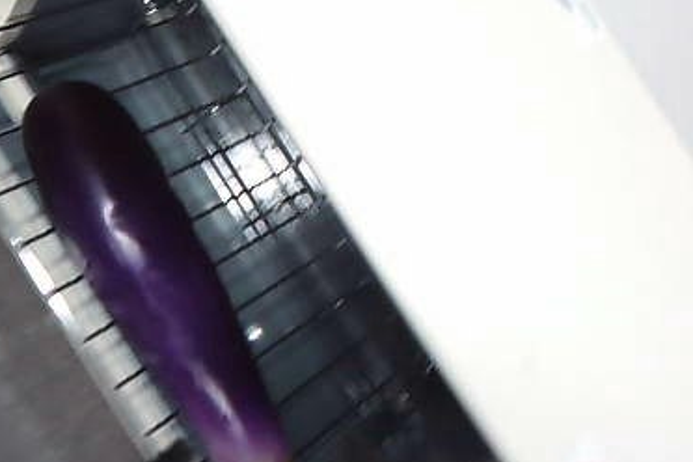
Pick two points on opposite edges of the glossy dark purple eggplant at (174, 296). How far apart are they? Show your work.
Real size ≈ 4.6 cm
Opposite edges: (122, 325), (217, 274)
Size in pixels = √((217 − 122)² + (325 − 274)²) = 108 px
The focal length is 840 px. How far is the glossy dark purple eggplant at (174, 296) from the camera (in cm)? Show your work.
Depth = focal length × real size / size in pixels = 840 × 4.6 / 108 = 35.8 cm
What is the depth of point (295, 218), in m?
0.49
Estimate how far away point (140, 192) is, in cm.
34.9
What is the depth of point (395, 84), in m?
0.29
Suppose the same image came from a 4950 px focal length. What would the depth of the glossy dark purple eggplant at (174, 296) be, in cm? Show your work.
Depth = focal length × real size / size in pixels = 4950 × 4.6 / 108 = 210.8 cm
